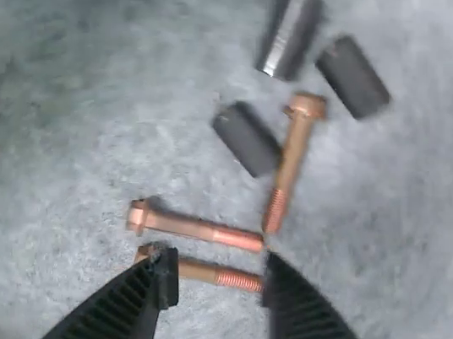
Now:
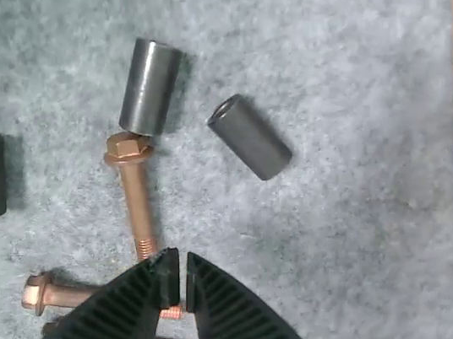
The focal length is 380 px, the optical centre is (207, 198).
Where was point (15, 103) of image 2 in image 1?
[137, 33]
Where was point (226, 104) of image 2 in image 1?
[337, 44]
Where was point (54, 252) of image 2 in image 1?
[154, 180]
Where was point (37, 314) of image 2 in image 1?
[137, 234]
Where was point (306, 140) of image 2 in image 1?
[404, 85]
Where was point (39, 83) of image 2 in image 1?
[162, 14]
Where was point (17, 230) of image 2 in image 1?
[123, 157]
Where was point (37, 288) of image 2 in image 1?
[141, 211]
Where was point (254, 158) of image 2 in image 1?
[359, 97]
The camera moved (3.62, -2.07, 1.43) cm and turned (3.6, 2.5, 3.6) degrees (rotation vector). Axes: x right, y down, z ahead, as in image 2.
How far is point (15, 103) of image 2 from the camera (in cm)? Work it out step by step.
Same point in image 1: (137, 33)
Lens distortion: small
Corrected for the turn = (137, 33) rotated by (-3.6, -2.5, -3.6) degrees = (112, 64)
Parallax in x = 112 - 15 = 97 px
Pixels from centre = 112 - 207 = -95 px
Depth = (focal length × move right - pixels from centre × move ahead) / parallax = (380 × 3.62 - (-95) × 1.43) / 97 = (1375.6 - (-135.85)) / 97 = 1511.45 / 97 = 15.6 cm
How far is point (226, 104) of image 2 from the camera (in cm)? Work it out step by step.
Same point in image 1: (337, 44)
Lens distortion: small
Corrected for the turn = (337, 44) rotated by (-3.6, -2.5, -3.6) degrees = (307, 66)
Parallax in x = 307 - 226 = 81 px
Pixels from centre = 307 - 207 = 100 px
Depth = (focal length × move right - pixels from centre × move ahead) / parallax = (380 × 3.62 - 100 × 1.43) / 81 = (1375.6 - 143) / 81 = 1232.6 / 81 = 15.2 cm
